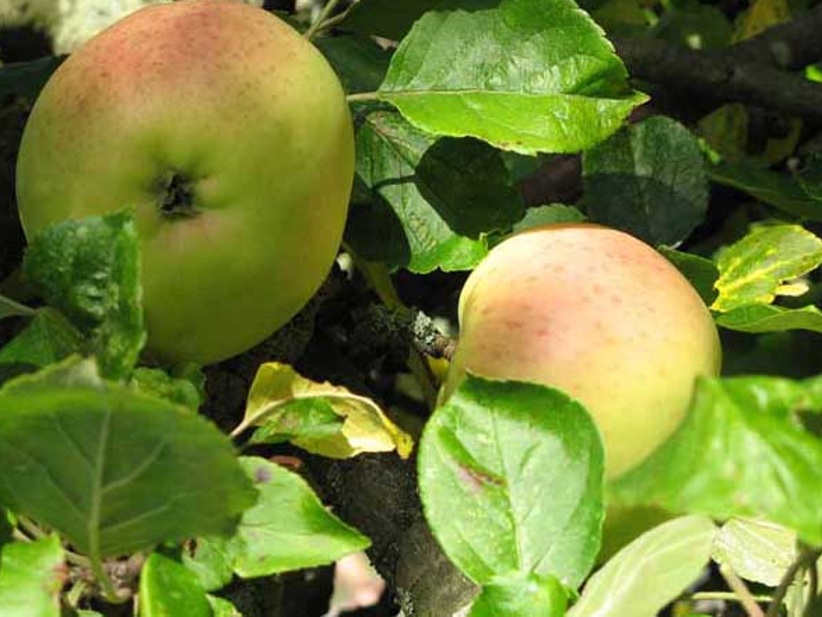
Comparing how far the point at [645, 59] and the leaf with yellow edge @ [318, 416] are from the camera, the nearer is the leaf with yellow edge @ [318, 416].
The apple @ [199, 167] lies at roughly 43cm from the camera.
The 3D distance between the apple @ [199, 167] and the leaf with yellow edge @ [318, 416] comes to 6cm.
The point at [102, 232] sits 40cm from the camera.
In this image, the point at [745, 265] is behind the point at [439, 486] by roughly 10cm.
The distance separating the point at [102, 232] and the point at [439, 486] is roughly 9cm.
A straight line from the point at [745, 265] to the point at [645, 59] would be 10cm long.
